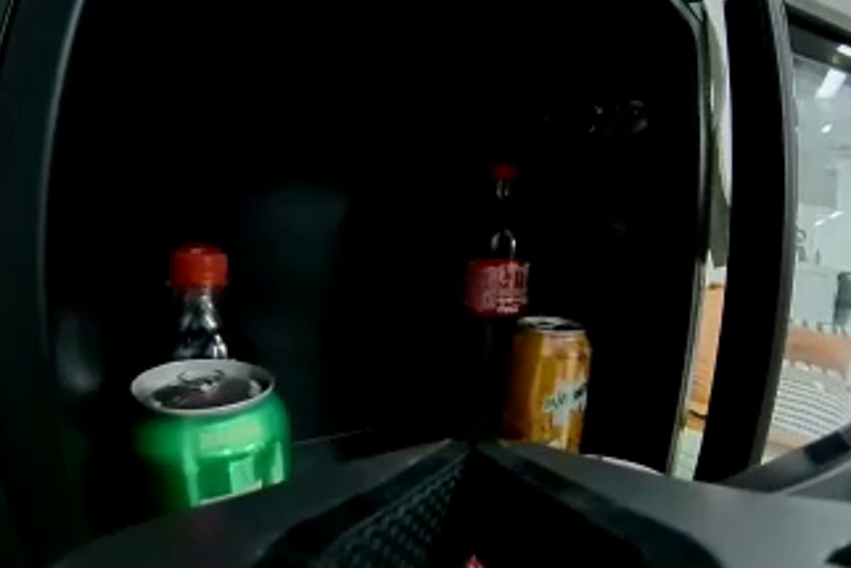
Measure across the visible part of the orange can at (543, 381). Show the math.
Real size ≈ 5.9 cm
Endpoints: (507, 377), (589, 387)
Apparent size = √((589 - 507)² + (387 - 377)²) = 83 px
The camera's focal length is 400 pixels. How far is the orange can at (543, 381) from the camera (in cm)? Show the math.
Distance = focal length · real size / apparent size = 400 · 5.9 / 83 = 28.4 cm
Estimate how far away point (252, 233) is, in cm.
29.8
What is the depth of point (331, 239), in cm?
34.0
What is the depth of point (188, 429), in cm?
10.5
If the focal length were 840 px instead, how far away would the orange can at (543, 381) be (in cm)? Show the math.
Distance = focal length · real size / apparent size = 840 · 5.9 / 83 = 59.7 cm
